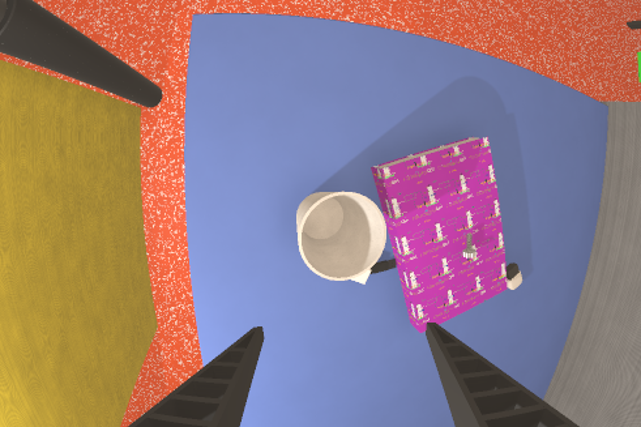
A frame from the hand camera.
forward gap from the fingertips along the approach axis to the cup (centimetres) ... 26
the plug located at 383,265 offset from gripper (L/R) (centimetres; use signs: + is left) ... -6
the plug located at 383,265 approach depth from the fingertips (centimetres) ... 28
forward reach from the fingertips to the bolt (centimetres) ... 28
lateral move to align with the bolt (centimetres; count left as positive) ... -17
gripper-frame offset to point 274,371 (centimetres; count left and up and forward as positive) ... (10, -23, 25)
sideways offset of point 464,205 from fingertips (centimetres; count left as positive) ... -16
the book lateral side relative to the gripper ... right
